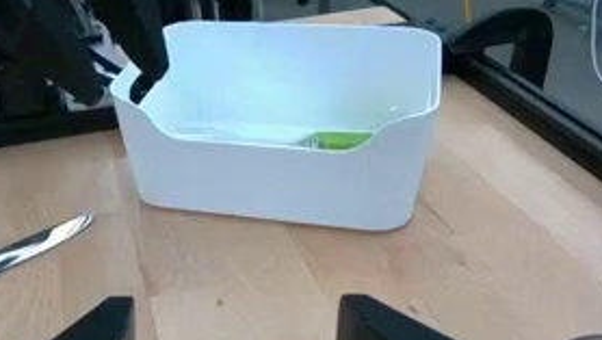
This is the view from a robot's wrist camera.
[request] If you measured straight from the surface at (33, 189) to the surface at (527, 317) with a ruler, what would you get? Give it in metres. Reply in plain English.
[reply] The distance of the surface at (33, 189) from the surface at (527, 317) is about 0.321 metres.
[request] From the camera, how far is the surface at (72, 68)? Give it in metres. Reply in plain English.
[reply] In camera coordinates, the surface at (72, 68) has a depth of 0.233 metres.
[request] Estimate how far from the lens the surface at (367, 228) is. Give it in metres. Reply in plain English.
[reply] The range from the camera to the surface at (367, 228) is 0.438 metres.
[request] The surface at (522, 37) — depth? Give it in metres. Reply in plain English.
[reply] The distance between the camera and the surface at (522, 37) comes out to 0.644 metres.
